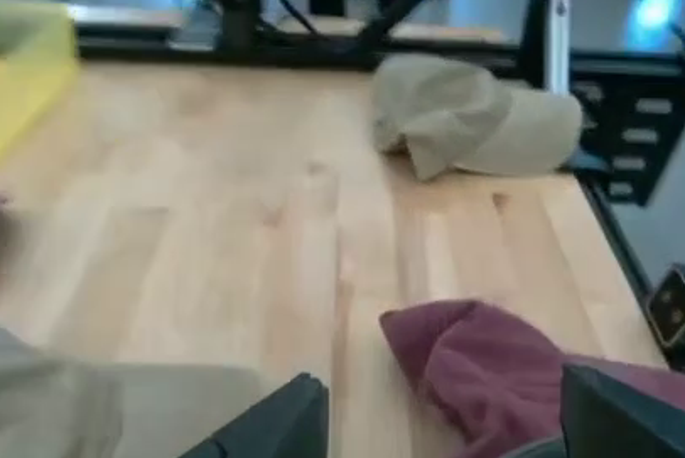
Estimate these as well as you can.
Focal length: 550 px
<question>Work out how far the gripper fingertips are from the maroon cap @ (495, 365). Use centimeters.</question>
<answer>18.1 cm</answer>
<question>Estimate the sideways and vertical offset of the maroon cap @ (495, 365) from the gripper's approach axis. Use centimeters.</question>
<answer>4.4 cm right; 8.0 cm down</answer>
